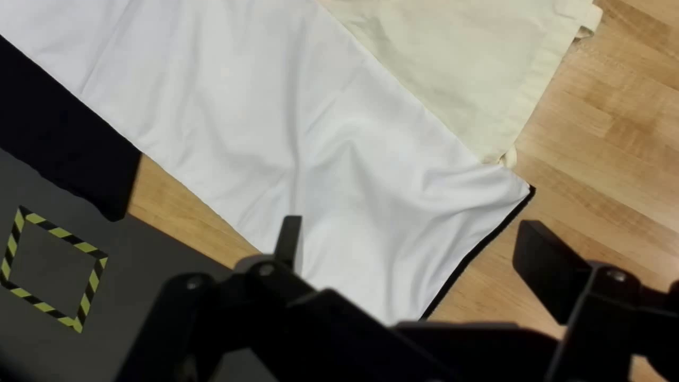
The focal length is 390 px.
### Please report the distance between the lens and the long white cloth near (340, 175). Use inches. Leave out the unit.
19.5

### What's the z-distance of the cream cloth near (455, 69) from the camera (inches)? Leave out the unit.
17.5

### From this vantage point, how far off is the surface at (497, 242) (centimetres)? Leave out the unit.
48.3

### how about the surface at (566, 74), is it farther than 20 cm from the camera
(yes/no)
yes

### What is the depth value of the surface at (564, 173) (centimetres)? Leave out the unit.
45.3

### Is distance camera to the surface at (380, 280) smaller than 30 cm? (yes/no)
no

